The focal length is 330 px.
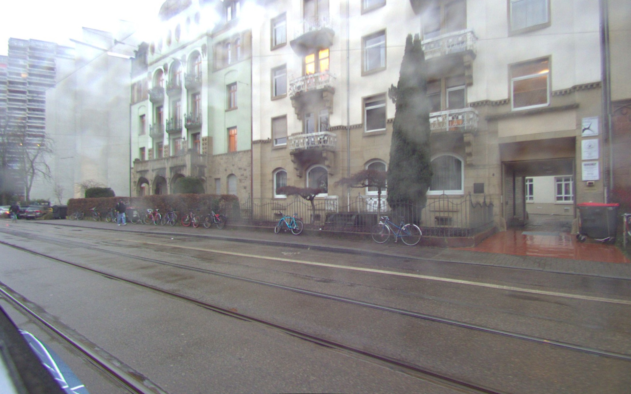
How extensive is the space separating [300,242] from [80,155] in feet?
171

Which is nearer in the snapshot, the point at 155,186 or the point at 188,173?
the point at 188,173

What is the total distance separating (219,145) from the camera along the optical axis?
1065 inches

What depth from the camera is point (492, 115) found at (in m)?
14.8

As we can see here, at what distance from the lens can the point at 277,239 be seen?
41.4 ft

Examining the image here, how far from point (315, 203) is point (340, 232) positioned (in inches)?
308

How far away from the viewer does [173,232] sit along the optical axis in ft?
54.5

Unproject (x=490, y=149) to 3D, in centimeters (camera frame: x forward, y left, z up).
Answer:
(1478, -811, 203)

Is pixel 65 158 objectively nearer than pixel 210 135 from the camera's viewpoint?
No

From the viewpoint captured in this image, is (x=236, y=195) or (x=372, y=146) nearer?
(x=372, y=146)

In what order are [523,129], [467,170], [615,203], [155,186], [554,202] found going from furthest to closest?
[554,202] → [155,186] → [467,170] → [523,129] → [615,203]

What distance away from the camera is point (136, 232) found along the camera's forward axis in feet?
57.5

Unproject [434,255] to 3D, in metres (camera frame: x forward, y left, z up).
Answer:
(9.40, -3.56, -1.67)

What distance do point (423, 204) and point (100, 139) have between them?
49.4m

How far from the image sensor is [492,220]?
551 inches

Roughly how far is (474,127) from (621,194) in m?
5.68

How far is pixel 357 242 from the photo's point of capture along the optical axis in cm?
1203

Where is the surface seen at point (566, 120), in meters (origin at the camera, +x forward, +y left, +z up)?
(13.15, -10.26, 2.95)

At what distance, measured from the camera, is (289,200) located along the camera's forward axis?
22.4 metres

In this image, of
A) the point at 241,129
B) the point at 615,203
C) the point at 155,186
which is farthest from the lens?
the point at 155,186

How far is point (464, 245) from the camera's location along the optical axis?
10.3 m

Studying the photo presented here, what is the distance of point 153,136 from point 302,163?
18472 mm

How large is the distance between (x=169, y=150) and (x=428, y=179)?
86.8 ft
